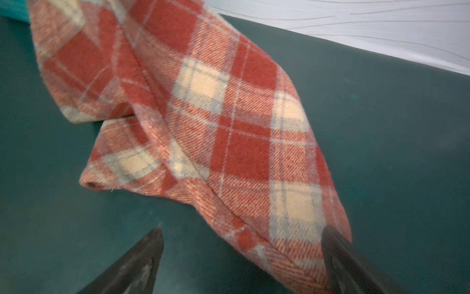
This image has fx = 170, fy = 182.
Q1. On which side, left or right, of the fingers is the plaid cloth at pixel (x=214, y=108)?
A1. Left.

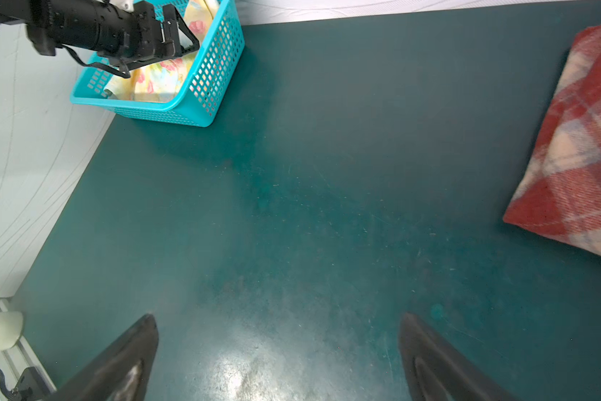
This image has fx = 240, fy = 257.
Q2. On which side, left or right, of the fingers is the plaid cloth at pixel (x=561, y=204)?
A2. Right.

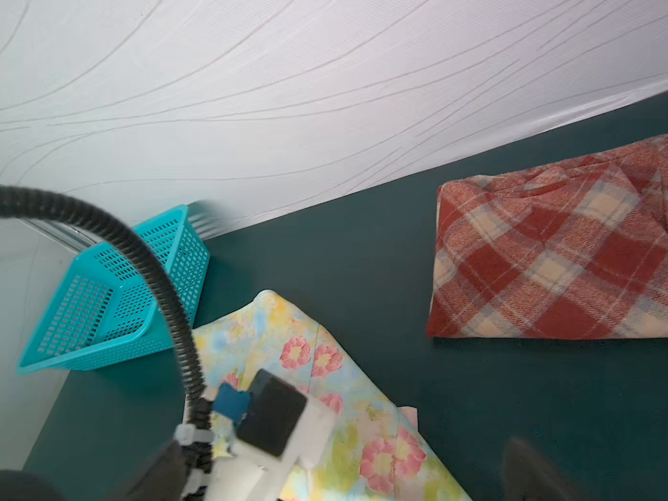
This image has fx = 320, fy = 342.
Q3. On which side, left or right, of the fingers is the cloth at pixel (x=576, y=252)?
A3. Right.

